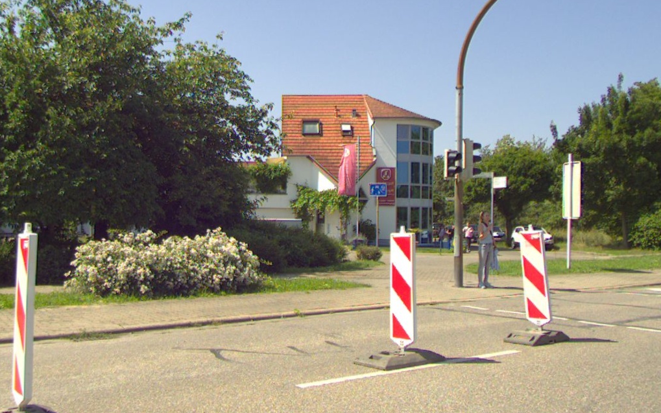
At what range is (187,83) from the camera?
1830 cm

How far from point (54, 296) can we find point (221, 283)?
3.26 meters

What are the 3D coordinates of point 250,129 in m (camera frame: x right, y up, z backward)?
(-2.52, 2.32, -19.73)

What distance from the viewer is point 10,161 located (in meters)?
12.8

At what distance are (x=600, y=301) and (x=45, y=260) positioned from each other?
1094cm

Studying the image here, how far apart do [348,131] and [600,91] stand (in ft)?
51.3

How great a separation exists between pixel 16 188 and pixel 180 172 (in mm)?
4783

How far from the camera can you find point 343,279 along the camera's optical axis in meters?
13.6

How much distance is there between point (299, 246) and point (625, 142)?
27.4 meters

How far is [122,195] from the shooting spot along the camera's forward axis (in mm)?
14284

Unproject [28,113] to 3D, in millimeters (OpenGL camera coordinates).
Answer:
(-6974, 2082, -13832)

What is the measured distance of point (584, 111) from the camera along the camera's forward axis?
43032 mm

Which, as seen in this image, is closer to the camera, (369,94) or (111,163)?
(111,163)

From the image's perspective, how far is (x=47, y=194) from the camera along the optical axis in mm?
13140

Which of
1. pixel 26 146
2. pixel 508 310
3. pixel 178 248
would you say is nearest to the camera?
pixel 508 310

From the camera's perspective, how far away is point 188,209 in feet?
55.2

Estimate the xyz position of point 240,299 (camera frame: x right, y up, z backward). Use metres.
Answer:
(-1.50, -1.48, -10.39)

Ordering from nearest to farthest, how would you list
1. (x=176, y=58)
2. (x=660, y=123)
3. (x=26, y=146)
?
1. (x=26, y=146)
2. (x=176, y=58)
3. (x=660, y=123)

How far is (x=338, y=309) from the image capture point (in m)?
10.2

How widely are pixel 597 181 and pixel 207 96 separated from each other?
3060cm

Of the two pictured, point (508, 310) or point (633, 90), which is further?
point (633, 90)

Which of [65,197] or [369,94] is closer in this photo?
[65,197]

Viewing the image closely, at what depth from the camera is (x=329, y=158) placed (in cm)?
4165
